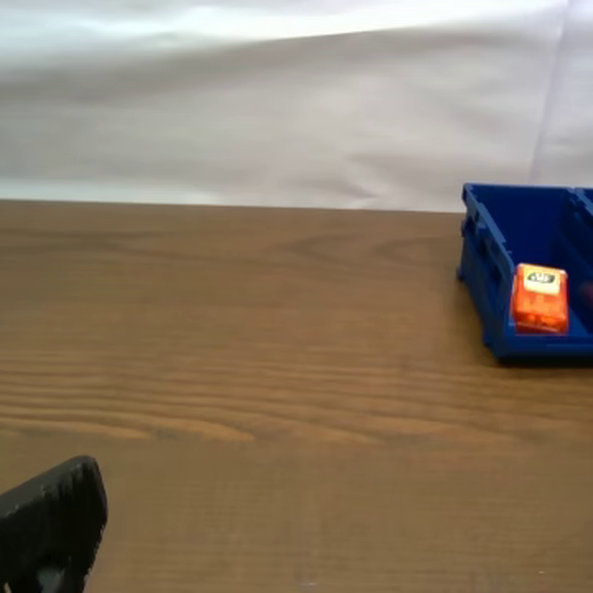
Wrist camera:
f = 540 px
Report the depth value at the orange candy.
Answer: 39.5 cm
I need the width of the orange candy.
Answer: 3.9 cm
